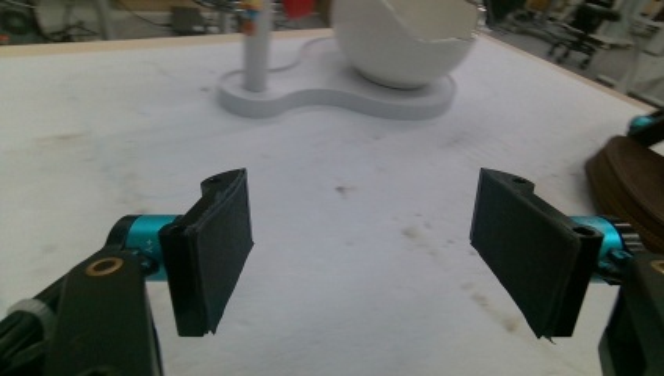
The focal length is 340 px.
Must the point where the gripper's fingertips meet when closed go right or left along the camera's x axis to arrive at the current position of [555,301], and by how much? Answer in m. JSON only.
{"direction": "right", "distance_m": 0.040}

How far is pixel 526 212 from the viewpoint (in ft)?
0.27

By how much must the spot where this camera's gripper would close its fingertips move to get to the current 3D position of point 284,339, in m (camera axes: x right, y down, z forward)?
(-0.030, 0.057, 0.031)

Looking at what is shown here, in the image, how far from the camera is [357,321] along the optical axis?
156 mm

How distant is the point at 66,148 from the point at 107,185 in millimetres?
46

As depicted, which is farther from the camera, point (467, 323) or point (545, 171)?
point (545, 171)

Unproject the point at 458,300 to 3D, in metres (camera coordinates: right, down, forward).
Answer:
(0.065, 0.058, 0.175)

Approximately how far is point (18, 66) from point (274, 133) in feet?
0.68

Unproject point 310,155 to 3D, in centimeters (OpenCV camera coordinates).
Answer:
(-1.5, -2.3, 24.5)

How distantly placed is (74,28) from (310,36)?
70.00 inches

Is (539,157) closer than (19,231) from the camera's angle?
No

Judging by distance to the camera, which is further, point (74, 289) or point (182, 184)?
point (182, 184)

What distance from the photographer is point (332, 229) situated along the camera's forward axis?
7.71 inches

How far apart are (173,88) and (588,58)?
3.91m

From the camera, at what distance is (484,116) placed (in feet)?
1.15

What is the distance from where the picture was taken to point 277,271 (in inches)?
6.62

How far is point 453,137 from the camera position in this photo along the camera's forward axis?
0.994 ft

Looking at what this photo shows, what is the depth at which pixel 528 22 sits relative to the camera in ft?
11.71

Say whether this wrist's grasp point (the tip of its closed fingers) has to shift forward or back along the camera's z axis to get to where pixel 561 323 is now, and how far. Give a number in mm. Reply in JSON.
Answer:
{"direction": "back", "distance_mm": 39}

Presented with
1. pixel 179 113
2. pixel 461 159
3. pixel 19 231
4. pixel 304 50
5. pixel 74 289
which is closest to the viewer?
pixel 74 289

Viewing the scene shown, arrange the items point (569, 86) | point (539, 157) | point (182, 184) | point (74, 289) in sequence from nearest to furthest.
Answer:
1. point (74, 289)
2. point (182, 184)
3. point (539, 157)
4. point (569, 86)

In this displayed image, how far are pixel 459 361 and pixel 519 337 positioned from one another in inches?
1.47

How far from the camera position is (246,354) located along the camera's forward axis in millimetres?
137

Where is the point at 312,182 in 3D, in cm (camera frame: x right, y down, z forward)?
(-1.3, -0.4, 22.3)

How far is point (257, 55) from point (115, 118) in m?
0.11

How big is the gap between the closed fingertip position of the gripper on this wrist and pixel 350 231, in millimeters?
86

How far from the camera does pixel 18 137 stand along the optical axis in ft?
0.68
